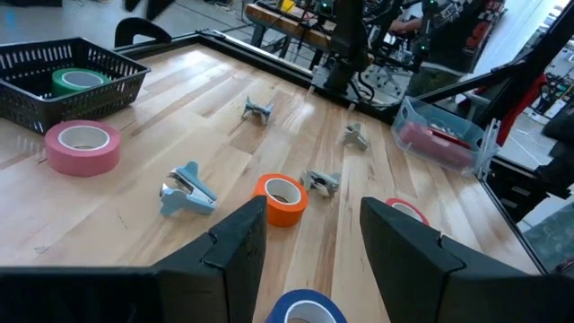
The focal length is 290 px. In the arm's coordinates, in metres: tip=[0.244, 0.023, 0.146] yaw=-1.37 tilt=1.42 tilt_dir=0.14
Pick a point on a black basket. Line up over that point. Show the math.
Black basket: at (30, 59)
Spot straight below the gripper: below the image
Offset right in the image ≈ -0.305 m
Offset up in the image ≈ 0.277 m
Image right, in the arm's axes = (cos(yaw), sin(yaw)) = (cos(-1.37), sin(-1.37)) = (0.199, -0.980)
Image up, in the arm's axes = (-sin(yaw), cos(yaw)) = (0.980, 0.199)
Move = offset right × image right + offset up × image up = -0.305 × (0.199, -0.980) + 0.277 × (0.980, 0.199) = (0.211, 0.354) m
New position = tip + move = (0.244, 0.023) + (0.211, 0.354) = (0.455, 0.377) m
Distance to move = √(0.211² + 0.354²) = 0.412 m
Lined up before the move (within 0.02 m)? 0.412 ≥ 0.02, so no
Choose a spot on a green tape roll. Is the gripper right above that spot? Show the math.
Green tape roll: at (73, 80)
Spot straight below the gripper: below the image
Offset right in the image ≈ -0.263 m
Offset up in the image ≈ 0.286 m
Image right, in the arm's axes = (cos(yaw), sin(yaw)) = (cos(-1.37), sin(-1.37)) = (0.199, -0.980)
Image up, in the arm's axes = (-sin(yaw), cos(yaw)) = (0.980, 0.199)
Move = offset right × image right + offset up × image up = -0.263 × (0.199, -0.980) + 0.286 × (0.980, 0.199) = (0.228, 0.315) m
New position = tip + move = (0.244, 0.023) + (0.228, 0.315) = (0.472, 0.338) m
Distance to move = √(0.228² + 0.315²) = 0.389 m
Lined up (within 0.02 m)? 0.389 ≥ 0.02, so no
